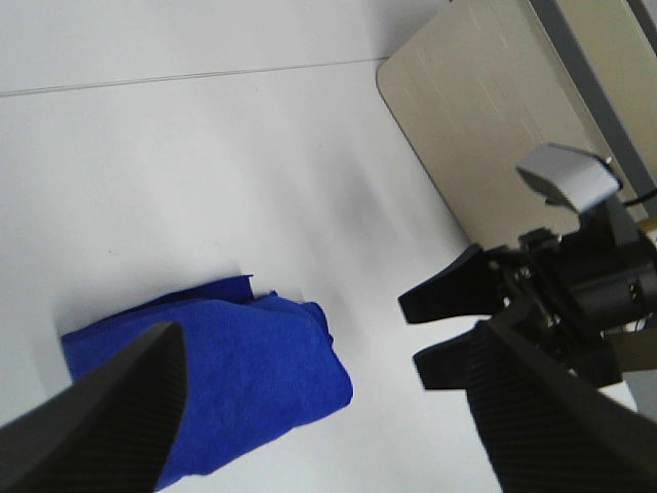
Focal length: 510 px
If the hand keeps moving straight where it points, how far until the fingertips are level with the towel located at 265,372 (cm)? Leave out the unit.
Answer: 19.1
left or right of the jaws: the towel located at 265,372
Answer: left
